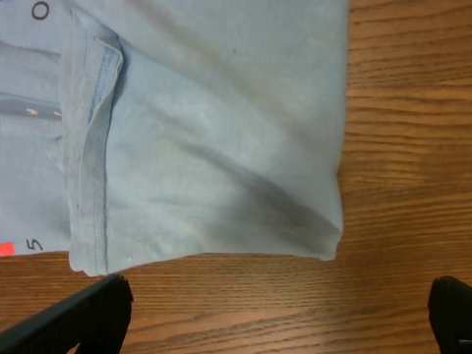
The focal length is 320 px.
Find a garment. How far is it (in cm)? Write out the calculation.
Pixel: (202, 82)
Edge pixels: (63, 137), (342, 137)
Apparent size = 342 − 63 = 279 px
True size ≈ 20.5 cm
Distance = focal length × true size ÷ apparent size = 320 × 20.5 ÷ 279 = 23.5 cm
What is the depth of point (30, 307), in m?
0.25
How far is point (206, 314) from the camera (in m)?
0.25
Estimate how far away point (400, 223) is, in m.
0.23
